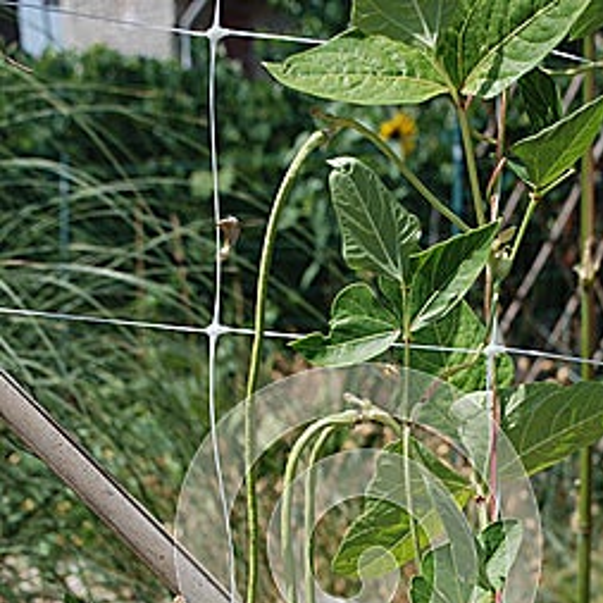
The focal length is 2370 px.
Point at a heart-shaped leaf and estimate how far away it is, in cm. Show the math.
Location: (363, 72)
Endpoints: (265, 65), (444, 77)
Apparent size = √((444 - 265)² + (77 - 65)²) = 179 px
True size ≈ 9.0 cm
Depth = focal length · true size / apparent size = 2370 · 9.0 / 179 = 119.2 cm
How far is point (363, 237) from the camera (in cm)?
117.7
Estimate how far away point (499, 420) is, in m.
1.233
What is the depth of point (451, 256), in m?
1.174
